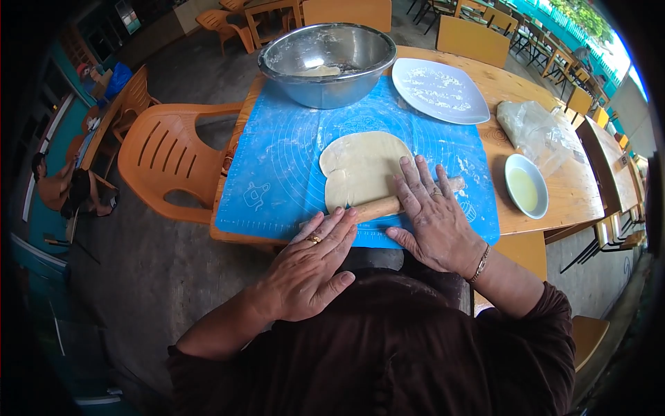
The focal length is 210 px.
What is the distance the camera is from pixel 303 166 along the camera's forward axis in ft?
1.168

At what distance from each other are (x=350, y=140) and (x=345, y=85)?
0.099m

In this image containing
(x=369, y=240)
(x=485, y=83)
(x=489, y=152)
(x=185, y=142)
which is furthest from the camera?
(x=185, y=142)

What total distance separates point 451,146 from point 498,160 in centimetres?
11.3

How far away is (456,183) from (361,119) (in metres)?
0.211

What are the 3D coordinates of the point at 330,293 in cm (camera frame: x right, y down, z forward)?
(-0.6, 9.9, 22.1)

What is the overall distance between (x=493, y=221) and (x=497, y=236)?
27 mm

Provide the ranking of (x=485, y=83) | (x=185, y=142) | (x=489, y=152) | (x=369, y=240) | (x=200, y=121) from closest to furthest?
(x=369, y=240)
(x=489, y=152)
(x=485, y=83)
(x=185, y=142)
(x=200, y=121)

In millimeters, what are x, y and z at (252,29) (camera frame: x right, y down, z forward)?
(-790, -1637, 1382)

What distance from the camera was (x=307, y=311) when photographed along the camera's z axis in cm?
21.9

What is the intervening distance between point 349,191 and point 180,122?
0.880m

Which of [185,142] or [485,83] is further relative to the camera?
[185,142]

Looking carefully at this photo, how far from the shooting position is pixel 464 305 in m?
0.504

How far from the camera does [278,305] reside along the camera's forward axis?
0.713 feet

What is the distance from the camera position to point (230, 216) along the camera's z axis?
0.330 m

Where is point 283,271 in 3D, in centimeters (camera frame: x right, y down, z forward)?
(-6.3, 8.2, 24.3)

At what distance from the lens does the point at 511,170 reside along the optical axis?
297mm

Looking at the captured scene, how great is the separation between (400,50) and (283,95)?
368 mm

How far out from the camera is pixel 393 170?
34.6cm

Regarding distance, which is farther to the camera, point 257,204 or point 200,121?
point 200,121

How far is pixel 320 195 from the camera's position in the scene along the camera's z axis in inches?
13.19

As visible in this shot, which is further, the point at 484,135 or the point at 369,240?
the point at 484,135

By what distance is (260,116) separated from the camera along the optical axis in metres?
0.405
